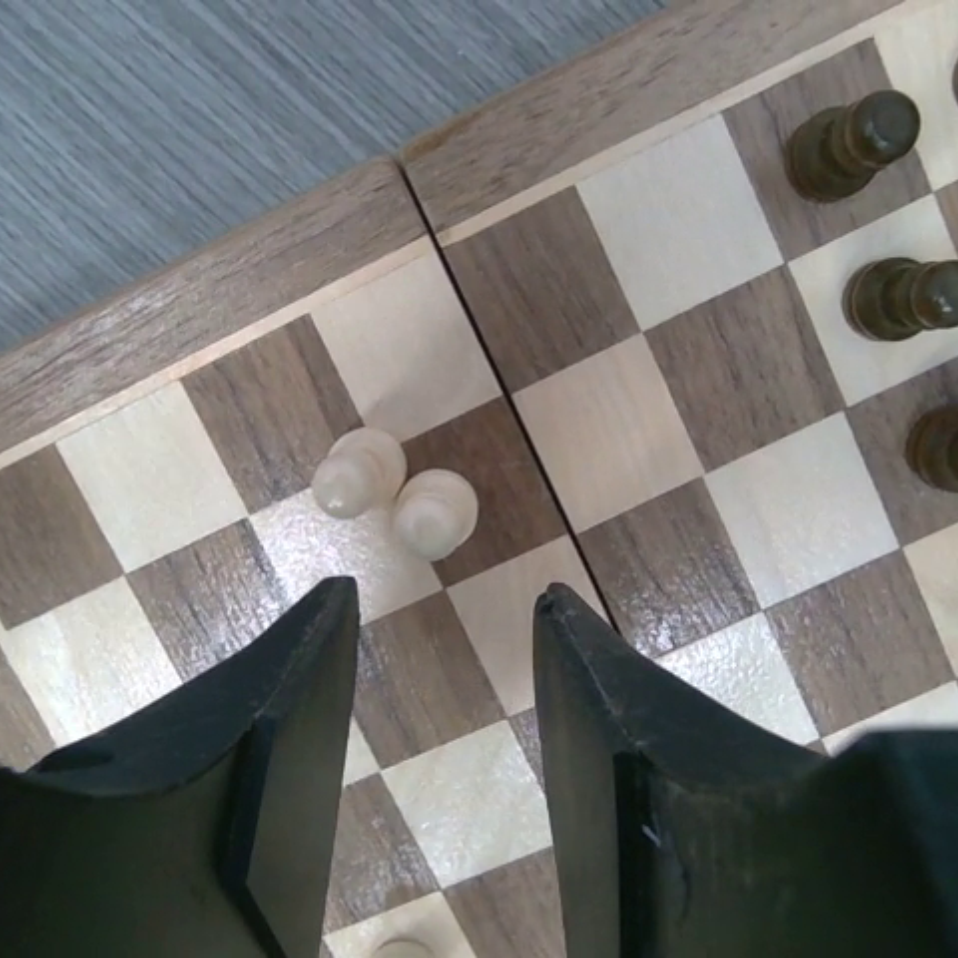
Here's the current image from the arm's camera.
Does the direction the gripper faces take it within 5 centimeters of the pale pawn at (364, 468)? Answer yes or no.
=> Yes.
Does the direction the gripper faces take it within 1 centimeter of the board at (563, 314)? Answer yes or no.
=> No.
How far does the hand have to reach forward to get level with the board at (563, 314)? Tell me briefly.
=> Around 5.1 centimeters to go.
